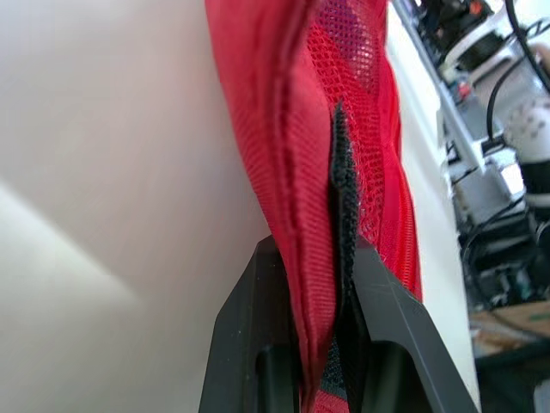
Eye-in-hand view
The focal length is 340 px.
The additional distance from the camera to the spot at [419, 161], beyond the spot at [364, 270], is 9 inches.
The additional distance from the camera to the spot at [382, 158], beyond the spot at [360, 279], is 3 inches.
The spot at [49, 230] lies at roughly 3 inches from the camera.
The actual distance between the spot at [419, 161] and the spot at [364, 270] is close to 10 inches.
In the real scene, the spot at [382, 158] and the spot at [49, 230] are separated by 5 inches, point to point.
The z-distance from the camera to the spot at [97, 286] is 3 inches.
The scene depth at the spot at [117, 304] is 3 inches.
A straight line from the spot at [117, 304] to the spot at [360, 279] would be 2 inches long.
